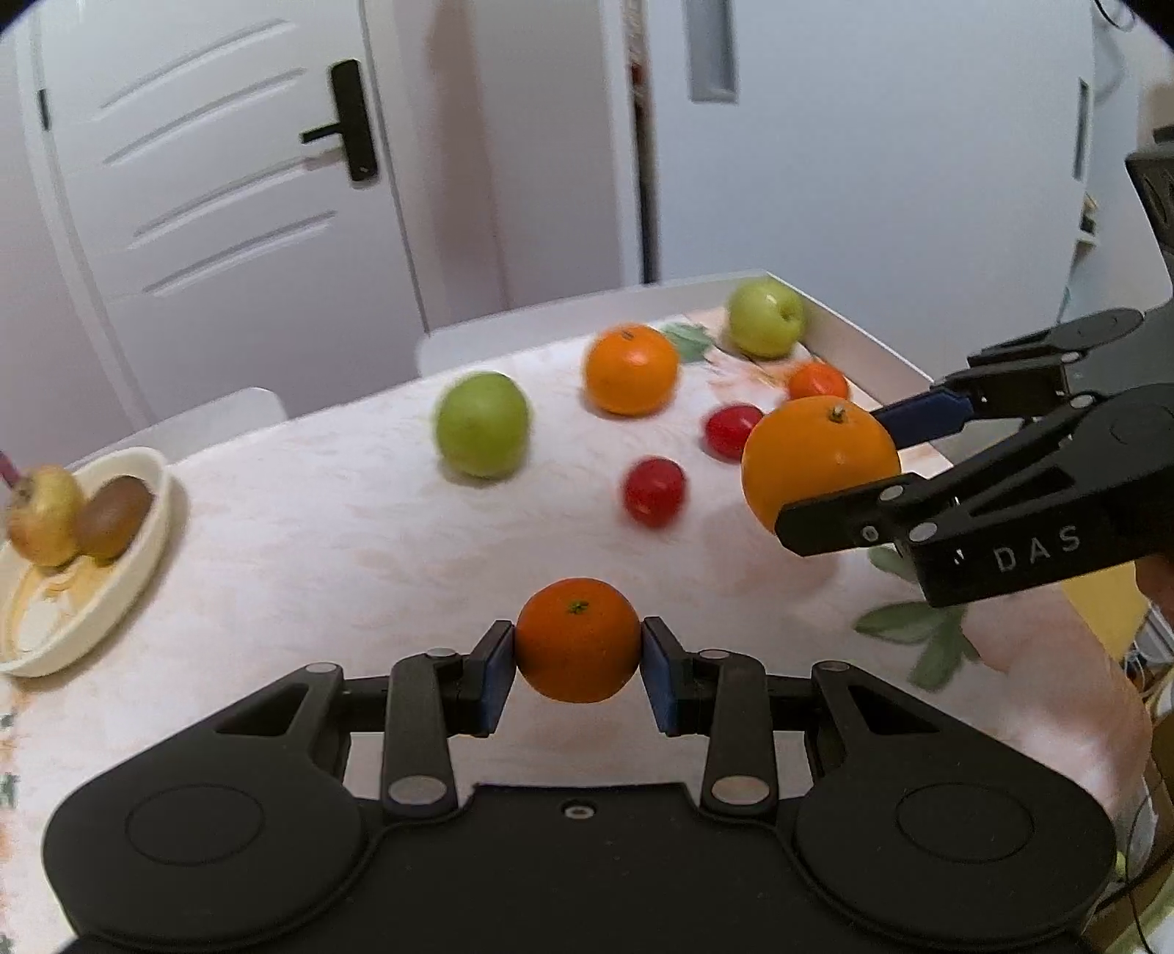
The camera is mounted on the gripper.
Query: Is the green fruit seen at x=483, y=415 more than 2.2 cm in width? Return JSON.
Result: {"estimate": true}
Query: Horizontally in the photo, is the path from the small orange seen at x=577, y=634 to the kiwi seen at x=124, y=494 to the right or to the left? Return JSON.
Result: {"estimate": "left"}
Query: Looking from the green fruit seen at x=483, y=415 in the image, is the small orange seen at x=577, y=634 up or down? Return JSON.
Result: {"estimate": "down"}
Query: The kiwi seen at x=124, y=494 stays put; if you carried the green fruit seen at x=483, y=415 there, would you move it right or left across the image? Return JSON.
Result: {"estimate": "left"}
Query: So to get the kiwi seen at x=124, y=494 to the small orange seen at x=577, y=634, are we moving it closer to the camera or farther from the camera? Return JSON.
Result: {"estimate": "closer"}
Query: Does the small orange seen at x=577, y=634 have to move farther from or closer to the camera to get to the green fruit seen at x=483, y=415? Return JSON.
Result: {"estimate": "farther"}
